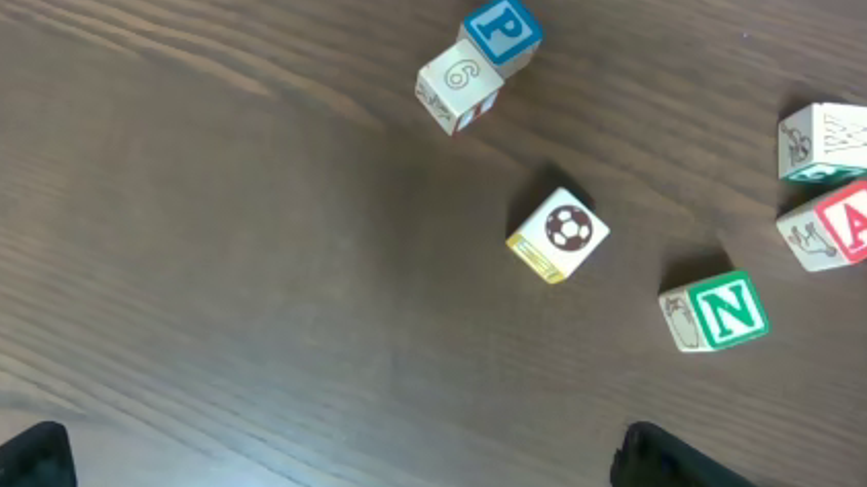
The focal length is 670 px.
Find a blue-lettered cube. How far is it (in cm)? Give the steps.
Location: (504, 29)
Opposite edges: (479, 10), (531, 57)
Size in pixels = √((531 - 479)² + (57 - 10)²) = 70 px
Physical size ≈ 3.4 cm
Distance from the camera = focal length × physical size / size in pixels = 670 × 3.4 / 70 = 32.5 cm
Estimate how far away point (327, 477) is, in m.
0.314
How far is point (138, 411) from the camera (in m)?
0.324
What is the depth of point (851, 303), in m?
0.321
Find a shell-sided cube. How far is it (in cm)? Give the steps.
Location: (563, 233)
Opposite edges: (529, 266), (587, 208)
Size in pixels = √((587 - 529)² + (266 - 208)²) = 82 px
Physical size ≈ 3.8 cm
Distance from the camera = focal length × physical size / size in pixels = 670 × 3.8 / 82 = 31.0 cm
